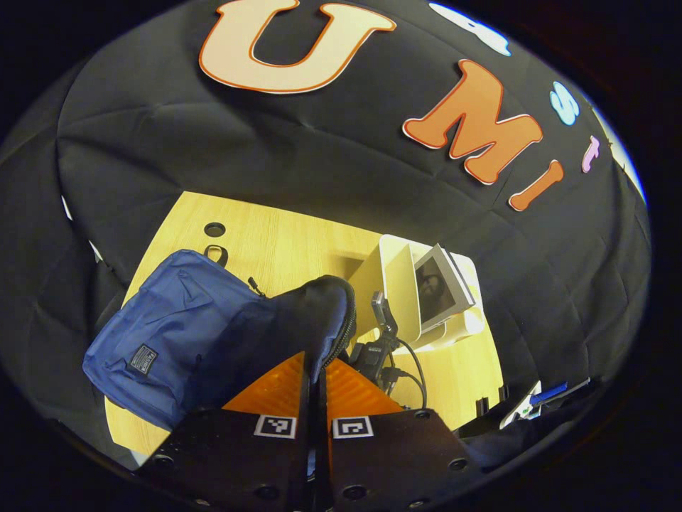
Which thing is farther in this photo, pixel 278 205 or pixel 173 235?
pixel 278 205

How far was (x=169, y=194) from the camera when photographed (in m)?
0.506

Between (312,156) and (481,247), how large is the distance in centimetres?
92.1

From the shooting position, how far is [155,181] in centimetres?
43.6

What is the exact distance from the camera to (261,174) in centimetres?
52.0

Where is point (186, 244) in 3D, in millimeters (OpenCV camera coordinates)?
(-370, -33, 458)

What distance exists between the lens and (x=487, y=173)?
51.9 cm

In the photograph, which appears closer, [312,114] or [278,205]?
[312,114]

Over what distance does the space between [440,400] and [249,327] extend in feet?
1.764

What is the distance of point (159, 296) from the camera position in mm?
258

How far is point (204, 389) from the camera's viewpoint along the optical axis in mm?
221

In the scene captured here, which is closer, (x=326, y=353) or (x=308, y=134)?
(x=326, y=353)

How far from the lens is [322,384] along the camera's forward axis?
3.82 inches

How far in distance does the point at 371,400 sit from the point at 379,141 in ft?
1.688

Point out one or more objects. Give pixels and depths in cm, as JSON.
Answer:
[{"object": "wooden table", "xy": [282, 241], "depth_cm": 59.2}, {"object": "blue schoolbag", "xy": [168, 333], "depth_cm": 23.9}, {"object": "white bookshelf", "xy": [398, 284], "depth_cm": 51.5}]

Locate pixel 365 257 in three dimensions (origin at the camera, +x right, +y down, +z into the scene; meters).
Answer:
(0.075, 0.003, 0.687)

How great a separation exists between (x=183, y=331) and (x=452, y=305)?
468mm

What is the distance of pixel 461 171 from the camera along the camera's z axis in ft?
1.723
